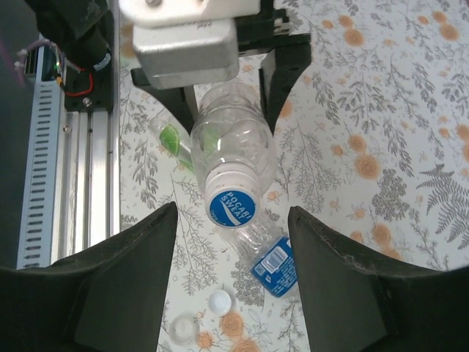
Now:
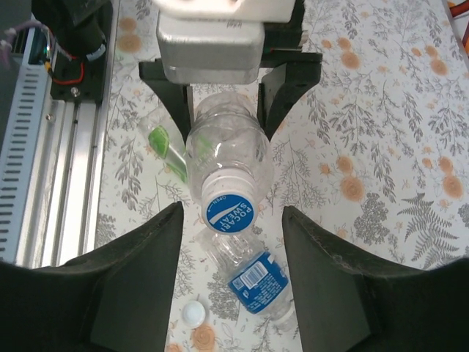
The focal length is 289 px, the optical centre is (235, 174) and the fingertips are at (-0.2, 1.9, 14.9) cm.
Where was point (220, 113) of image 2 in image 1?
[219, 107]
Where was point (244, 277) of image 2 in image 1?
[265, 263]
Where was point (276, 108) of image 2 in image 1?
[275, 94]
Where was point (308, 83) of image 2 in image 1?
[299, 66]
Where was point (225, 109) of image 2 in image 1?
[223, 103]
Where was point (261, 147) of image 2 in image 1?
[260, 138]
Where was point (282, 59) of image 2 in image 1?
[270, 45]
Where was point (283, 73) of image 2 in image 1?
[273, 59]
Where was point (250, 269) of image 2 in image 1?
[270, 254]
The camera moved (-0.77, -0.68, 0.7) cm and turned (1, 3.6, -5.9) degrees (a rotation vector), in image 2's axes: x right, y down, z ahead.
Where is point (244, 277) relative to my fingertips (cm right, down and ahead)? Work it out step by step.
Match in image 1: (265, 263)
Lens distortion: small
Without the rotation = (265, 263) rotated by (-1, -3.6, 5.9) degrees = (237, 270)
Shift in x = 237 − 244 = -7 px, too small to triangulate
Depth by eye ≈ 33.3 cm
Right of the camera = (x − centre x) × depth ÷ focal length = (244 − 235) × 33.3 ÷ 289 = 1.0 cm
Down from the camera = (y − centre y) × depth ÷ focal length = (277 − 174) × 33.3 ÷ 289 = 11.9 cm
Offset = (right, down, depth) − fingertips = (1.0, 11.9, 33.3) − (-0.2, 1.9, 14.9) = (1.2, 10.0, 18.4) cm
Is that point where the fingertips would close? no
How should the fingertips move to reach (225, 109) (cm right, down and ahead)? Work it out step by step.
Match in image 1: (223, 103)
Lens distortion: too large to triangulate
Depth by eye ≈ 21.0 cm
Right of the camera = (x − centre x) × depth ÷ focal length = (225 − 235) × 21.0 ÷ 289 = -0.7 cm
Down from the camera = (y − centre y) × depth ÷ focal length = (109 − 174) × 21.0 ÷ 289 = -4.7 cm
Offset = (right, down, depth) − fingertips = (-0.7, -4.7, 21.0) − (-0.2, 1.9, 14.9) = (-0.5, -6.6, 6.1) cm
Is that point where the fingertips would close? no
